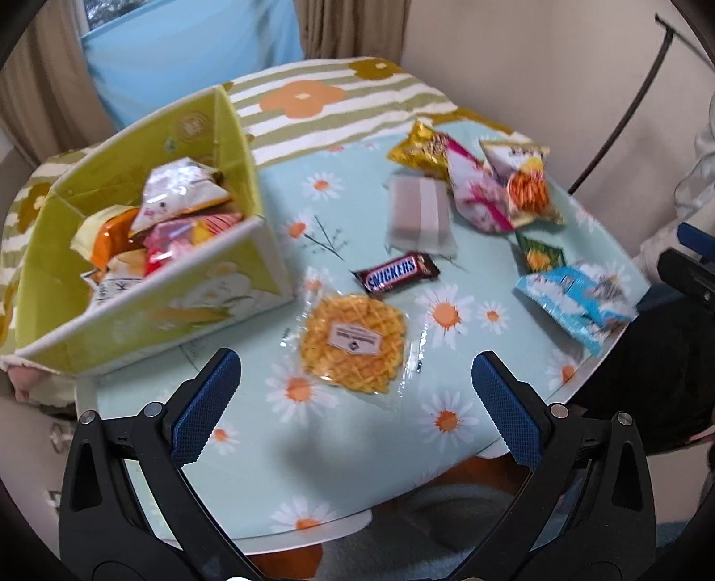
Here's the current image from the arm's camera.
What's the depth to pixel x=221, y=141?
Answer:
Around 0.278 m
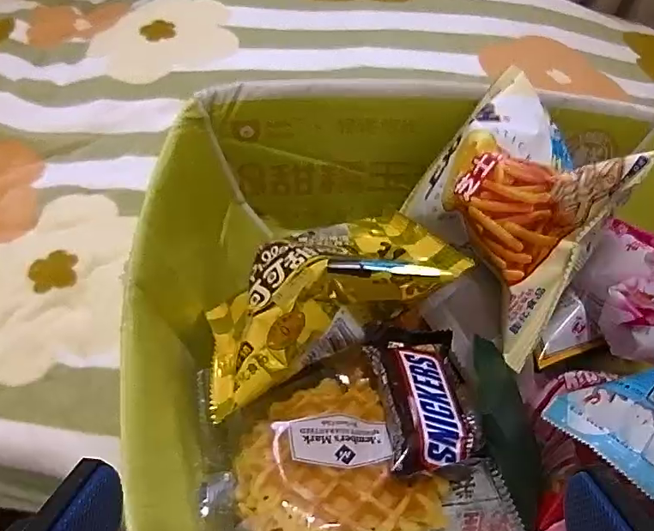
What's the depth to pixel x=49, y=221?
Answer:
Around 0.618 m
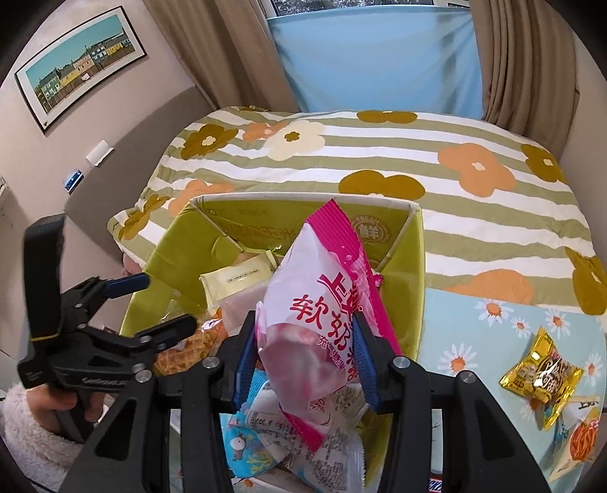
What's the depth to pixel x=114, y=175?
Answer:
Around 0.807 m
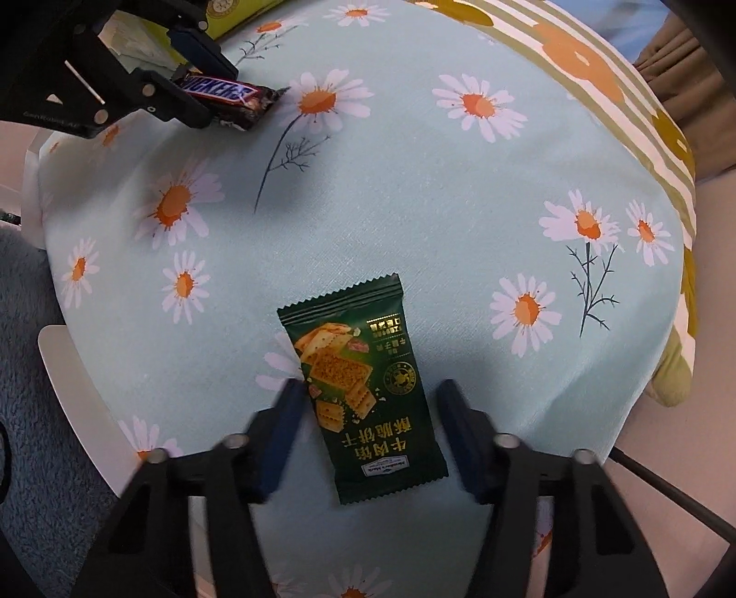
What's the depth to pixel x=604, y=341?
Answer:
Around 0.119 m
